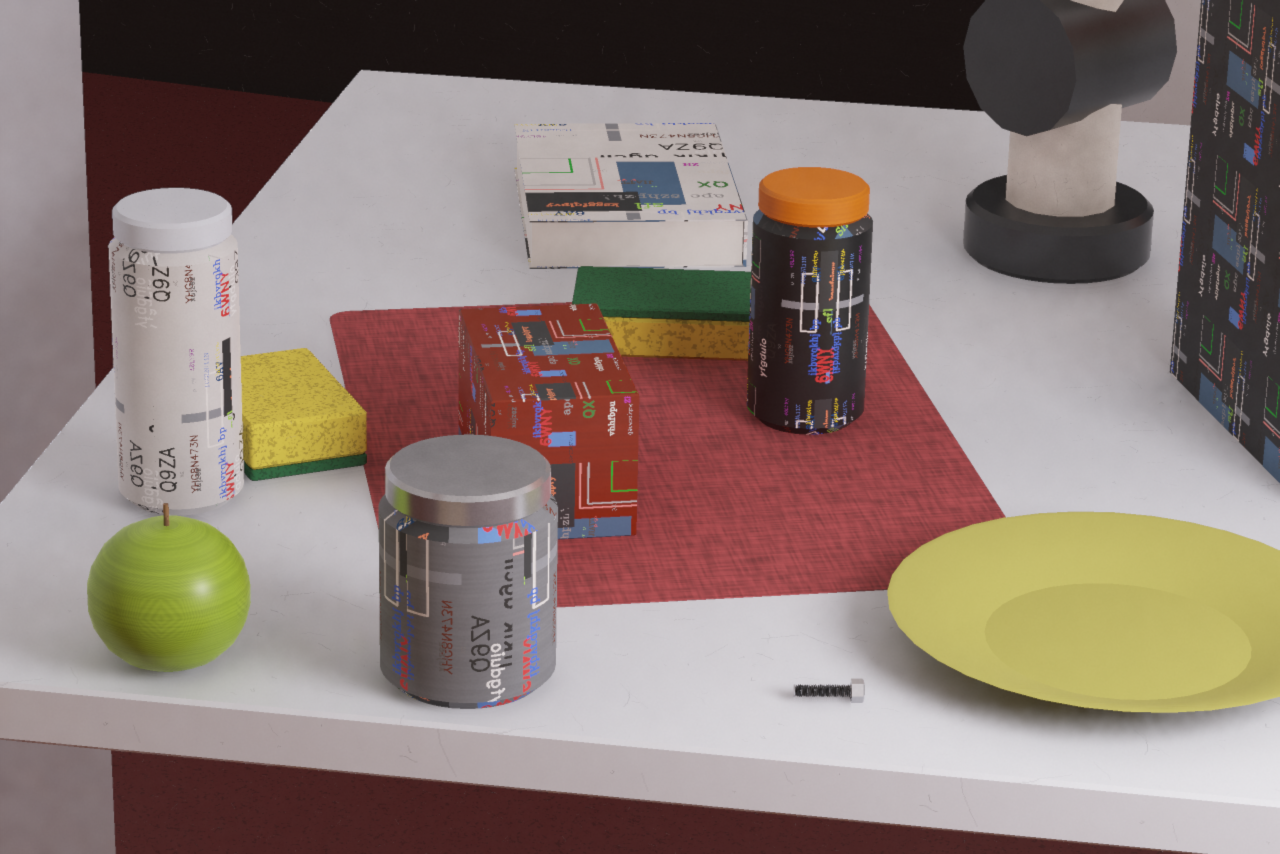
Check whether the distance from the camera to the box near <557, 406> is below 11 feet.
yes
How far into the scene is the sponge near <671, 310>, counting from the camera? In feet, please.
6.3
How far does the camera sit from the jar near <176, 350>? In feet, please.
5.5
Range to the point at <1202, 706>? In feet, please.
4.9
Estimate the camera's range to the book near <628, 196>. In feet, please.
6.8
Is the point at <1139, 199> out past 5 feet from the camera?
yes
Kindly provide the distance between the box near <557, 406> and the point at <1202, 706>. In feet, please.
1.2
